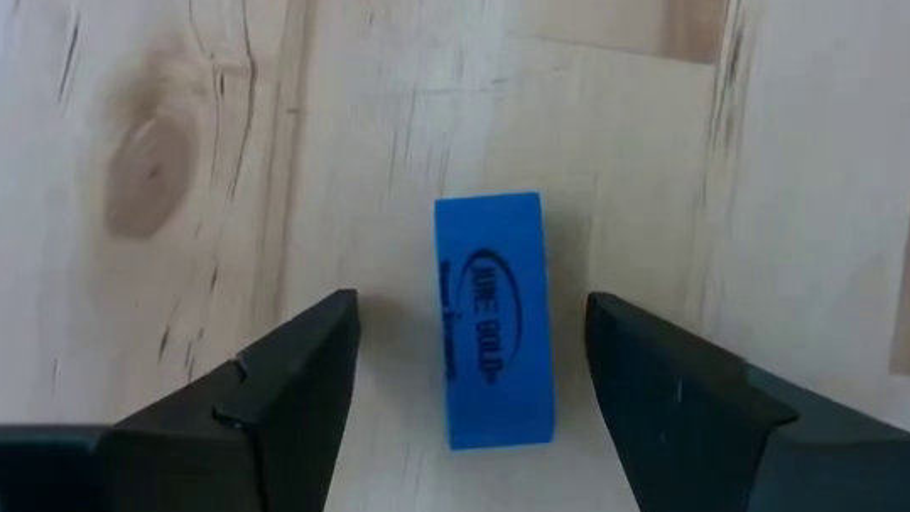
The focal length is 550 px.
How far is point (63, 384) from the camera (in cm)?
10.6
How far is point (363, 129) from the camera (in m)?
0.104
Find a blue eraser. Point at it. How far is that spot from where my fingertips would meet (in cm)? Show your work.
Where the fingertips would meet: pixel (481, 320), depth ≈ 11.0 cm
Blue eraser: pixel (488, 227), depth ≈ 9.1 cm
Forward = object depth - fingertip depth = 9.1 - 11.0 = -1.9 cm
Right of the fingertips ≈ 0.0 cm
Down from the fingertips ≈ -1.9 cm
Total distance = sqrt(forward^2 + right^2 + down^2) = sqrt((-1.9)^2 + 0.0^2 + (-1.9)^2) = 2.7 cm
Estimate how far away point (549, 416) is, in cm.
9.1
